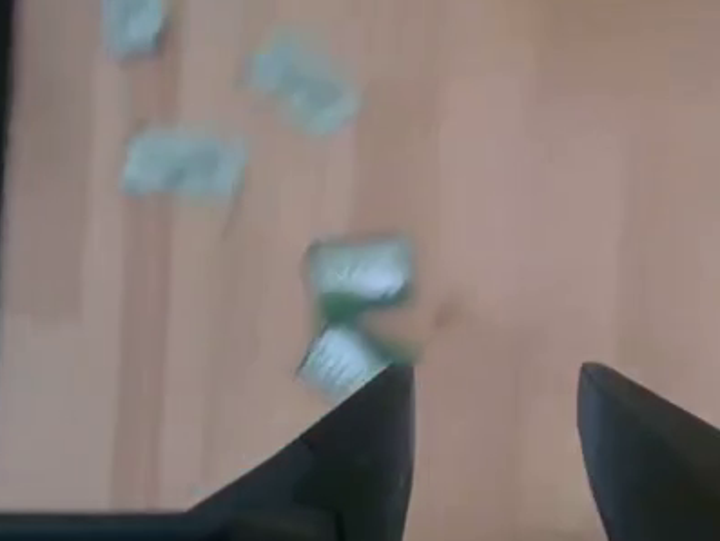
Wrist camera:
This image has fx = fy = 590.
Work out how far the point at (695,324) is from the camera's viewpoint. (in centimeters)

28.3

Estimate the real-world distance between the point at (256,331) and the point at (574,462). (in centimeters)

17.9

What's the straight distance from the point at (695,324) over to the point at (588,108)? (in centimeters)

12.6

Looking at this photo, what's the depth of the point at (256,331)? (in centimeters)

31.6

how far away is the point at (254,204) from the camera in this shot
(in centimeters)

32.0

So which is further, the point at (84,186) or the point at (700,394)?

point at (84,186)

